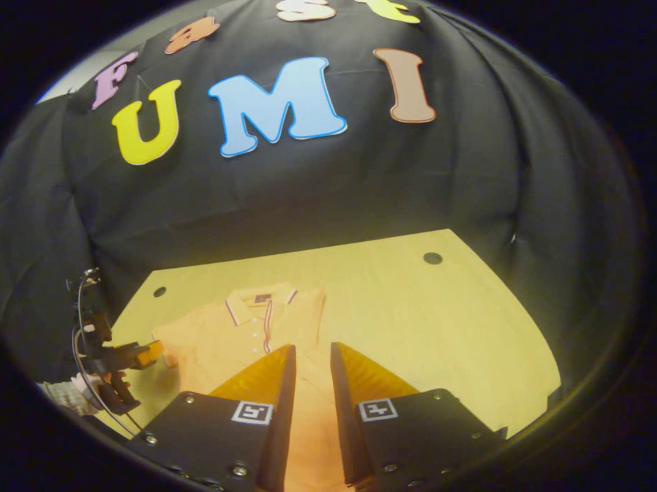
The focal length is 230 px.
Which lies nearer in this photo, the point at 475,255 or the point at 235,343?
the point at 235,343

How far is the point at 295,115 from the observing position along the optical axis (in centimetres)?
51.4

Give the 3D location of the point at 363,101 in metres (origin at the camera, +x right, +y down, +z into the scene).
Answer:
(0.113, -0.475, 0.500)

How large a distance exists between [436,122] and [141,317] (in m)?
1.144

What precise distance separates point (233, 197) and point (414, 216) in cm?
58.2

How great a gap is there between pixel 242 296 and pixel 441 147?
771 millimetres

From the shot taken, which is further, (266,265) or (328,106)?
(266,265)

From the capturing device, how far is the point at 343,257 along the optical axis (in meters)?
0.645

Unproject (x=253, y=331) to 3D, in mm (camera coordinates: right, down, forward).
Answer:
(-154, 204, 406)

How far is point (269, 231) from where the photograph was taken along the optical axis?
679 mm

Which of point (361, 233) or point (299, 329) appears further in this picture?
point (361, 233)

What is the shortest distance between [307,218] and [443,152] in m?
0.505

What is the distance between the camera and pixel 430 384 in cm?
25.2

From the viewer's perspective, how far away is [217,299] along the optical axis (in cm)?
52.3

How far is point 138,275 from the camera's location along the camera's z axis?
0.717 m

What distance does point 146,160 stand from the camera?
1.664ft

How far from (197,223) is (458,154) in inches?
35.89

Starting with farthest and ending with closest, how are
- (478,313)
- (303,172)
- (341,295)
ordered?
(303,172)
(341,295)
(478,313)

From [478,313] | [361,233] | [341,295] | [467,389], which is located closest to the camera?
[467,389]

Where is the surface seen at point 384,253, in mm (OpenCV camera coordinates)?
(167, 23, 632)

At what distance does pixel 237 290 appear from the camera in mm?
546

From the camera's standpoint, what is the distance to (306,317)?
0.429m

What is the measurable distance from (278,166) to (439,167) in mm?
498
